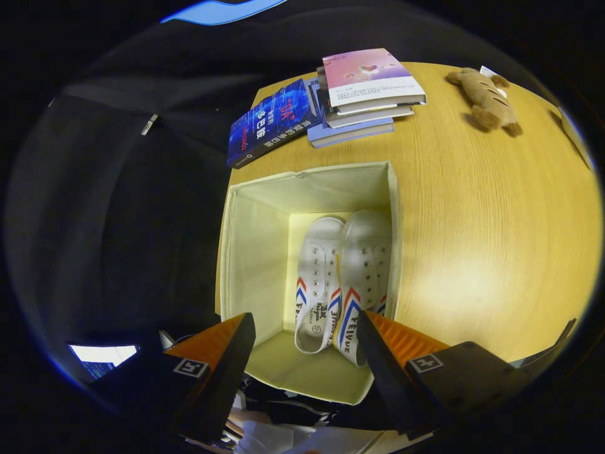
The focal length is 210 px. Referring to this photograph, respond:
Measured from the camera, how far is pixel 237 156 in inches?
18.16

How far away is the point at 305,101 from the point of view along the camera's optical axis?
1.134 feet

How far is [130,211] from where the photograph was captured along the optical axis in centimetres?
56.5

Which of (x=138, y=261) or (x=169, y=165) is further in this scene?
(x=169, y=165)

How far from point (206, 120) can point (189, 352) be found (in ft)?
3.184

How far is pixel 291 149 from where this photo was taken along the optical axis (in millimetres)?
434

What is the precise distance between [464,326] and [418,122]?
0.426 metres

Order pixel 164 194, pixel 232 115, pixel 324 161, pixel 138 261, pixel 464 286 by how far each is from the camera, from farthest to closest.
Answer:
pixel 232 115
pixel 164 194
pixel 138 261
pixel 324 161
pixel 464 286

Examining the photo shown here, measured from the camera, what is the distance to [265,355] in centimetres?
25.2

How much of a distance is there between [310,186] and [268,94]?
1.833 ft

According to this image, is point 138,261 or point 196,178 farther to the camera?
point 196,178

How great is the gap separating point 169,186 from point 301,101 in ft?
2.098

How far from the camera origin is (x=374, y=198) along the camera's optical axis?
0.258 metres

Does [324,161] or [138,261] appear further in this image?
[138,261]

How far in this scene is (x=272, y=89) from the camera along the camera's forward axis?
543 millimetres

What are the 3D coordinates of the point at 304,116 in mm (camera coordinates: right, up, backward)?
(3, 244, -345)

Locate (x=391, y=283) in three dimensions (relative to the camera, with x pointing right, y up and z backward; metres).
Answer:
(0.072, -0.051, -0.150)

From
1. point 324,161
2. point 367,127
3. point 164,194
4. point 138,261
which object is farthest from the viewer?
point 164,194

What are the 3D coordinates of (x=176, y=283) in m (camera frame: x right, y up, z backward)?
(-0.515, -0.256, -0.698)

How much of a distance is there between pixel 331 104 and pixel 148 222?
2.453ft

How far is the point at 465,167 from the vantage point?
254mm

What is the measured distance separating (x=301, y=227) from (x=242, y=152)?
25.8cm

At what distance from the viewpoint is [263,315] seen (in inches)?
12.23
